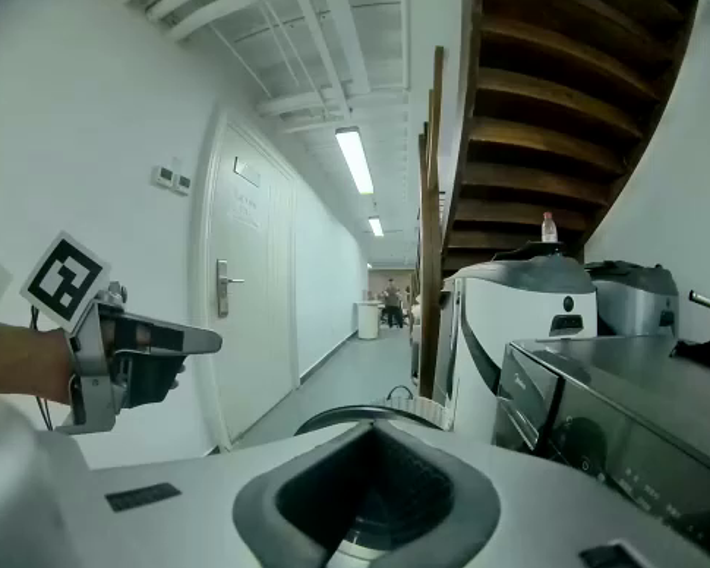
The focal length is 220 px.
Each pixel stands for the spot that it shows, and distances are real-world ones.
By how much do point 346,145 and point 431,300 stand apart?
1539mm

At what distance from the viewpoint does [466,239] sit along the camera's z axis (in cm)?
159.1

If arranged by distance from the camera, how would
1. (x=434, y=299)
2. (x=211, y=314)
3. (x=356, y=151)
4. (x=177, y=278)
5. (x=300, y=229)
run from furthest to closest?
(x=300, y=229) → (x=356, y=151) → (x=434, y=299) → (x=211, y=314) → (x=177, y=278)

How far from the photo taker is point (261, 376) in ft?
4.998

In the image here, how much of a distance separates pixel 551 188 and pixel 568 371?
151.6 centimetres

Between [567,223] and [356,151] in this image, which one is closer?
[567,223]

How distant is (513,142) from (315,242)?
219.2 centimetres

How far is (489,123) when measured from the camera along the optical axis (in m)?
0.955

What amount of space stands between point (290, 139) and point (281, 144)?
0.202m

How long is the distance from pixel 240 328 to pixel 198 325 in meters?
0.356

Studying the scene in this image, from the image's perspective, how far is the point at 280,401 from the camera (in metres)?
1.720

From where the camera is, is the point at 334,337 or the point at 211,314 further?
the point at 334,337

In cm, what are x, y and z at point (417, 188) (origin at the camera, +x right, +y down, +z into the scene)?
(90.7, -144.2, 312.2)

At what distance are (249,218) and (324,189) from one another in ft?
5.558

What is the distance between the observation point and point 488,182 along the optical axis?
3.833 feet

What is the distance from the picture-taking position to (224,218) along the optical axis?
1267 millimetres

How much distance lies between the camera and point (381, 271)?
4356 millimetres

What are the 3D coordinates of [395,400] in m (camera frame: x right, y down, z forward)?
(0.208, 0.606, 1.042)

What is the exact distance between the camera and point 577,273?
0.562 metres

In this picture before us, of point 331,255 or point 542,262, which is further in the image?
point 331,255

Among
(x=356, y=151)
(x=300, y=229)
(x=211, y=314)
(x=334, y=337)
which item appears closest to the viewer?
(x=211, y=314)

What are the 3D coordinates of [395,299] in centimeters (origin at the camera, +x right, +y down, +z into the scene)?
(78.4, 28.9, 418.9)

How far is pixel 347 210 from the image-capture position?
13.440ft
